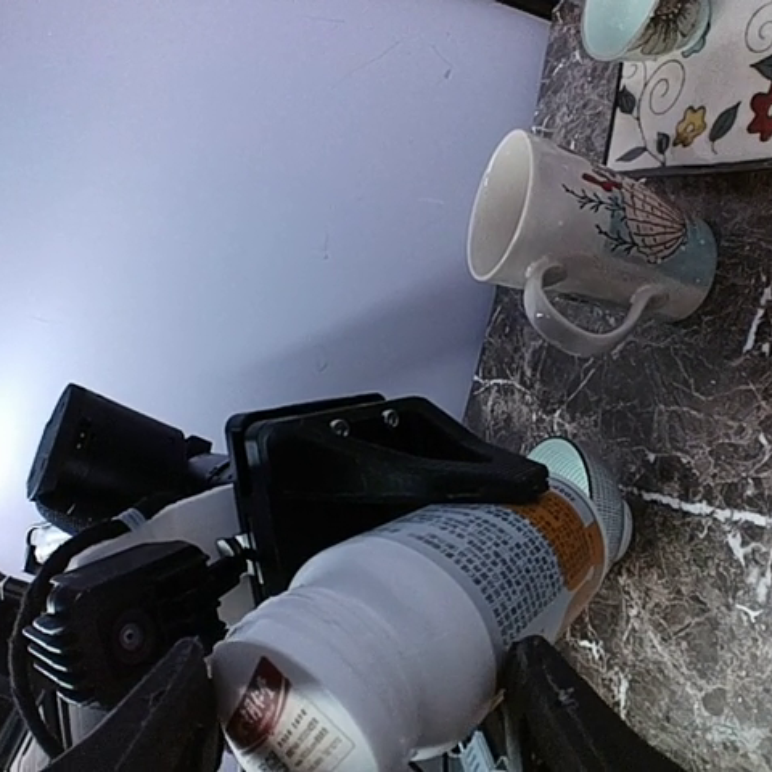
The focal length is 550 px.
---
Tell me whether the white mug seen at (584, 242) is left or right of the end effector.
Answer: right
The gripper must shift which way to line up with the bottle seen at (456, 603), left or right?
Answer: right
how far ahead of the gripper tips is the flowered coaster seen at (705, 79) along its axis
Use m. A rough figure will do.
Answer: 0.28 m
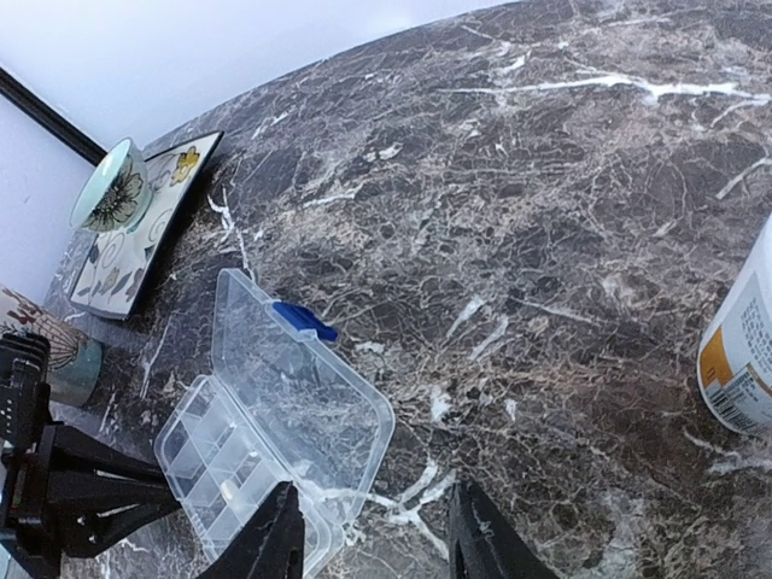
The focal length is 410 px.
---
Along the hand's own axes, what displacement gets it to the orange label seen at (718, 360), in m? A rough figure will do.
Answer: right by 0.10 m, up by 0.03 m, forward by 0.01 m
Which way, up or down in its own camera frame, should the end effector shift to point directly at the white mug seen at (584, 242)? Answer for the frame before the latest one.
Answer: up
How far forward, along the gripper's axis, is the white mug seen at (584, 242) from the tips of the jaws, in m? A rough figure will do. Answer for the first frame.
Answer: 0.21 m
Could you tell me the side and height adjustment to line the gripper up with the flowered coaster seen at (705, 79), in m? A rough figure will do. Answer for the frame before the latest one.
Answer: right by 0.23 m, up by 0.15 m
